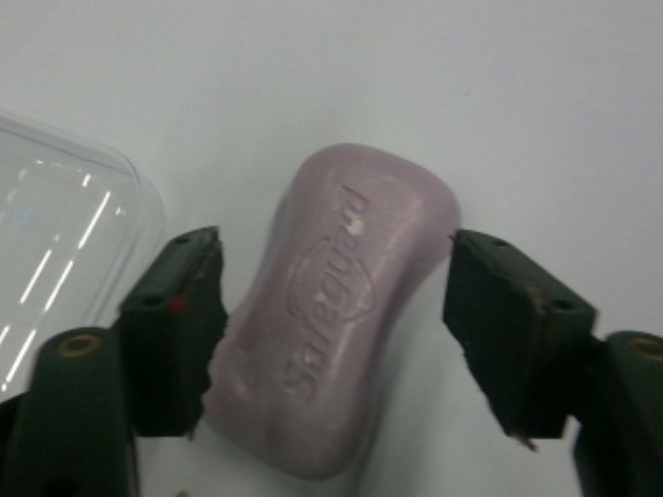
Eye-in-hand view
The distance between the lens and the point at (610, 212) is 15.4 cm.
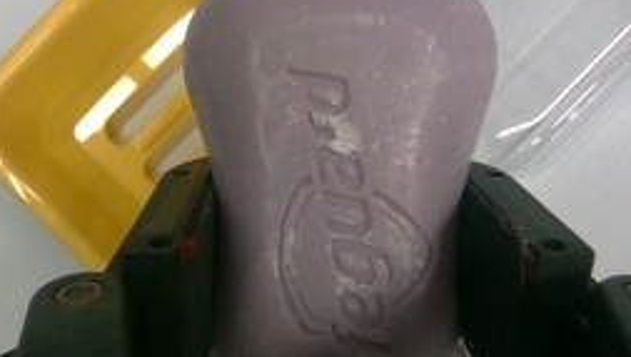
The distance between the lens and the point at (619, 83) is 18.3 cm.
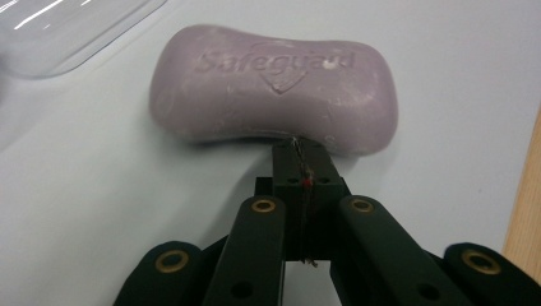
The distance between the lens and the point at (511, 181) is 12.3 cm.
